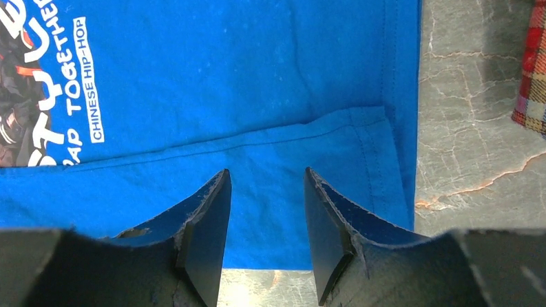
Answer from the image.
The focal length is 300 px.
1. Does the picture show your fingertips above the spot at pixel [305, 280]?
Yes.
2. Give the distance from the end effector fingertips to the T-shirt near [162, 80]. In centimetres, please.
11.2 centimetres away.
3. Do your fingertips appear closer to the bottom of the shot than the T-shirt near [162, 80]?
Yes.
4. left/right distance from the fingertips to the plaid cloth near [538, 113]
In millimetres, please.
It comes to 111 millimetres right.
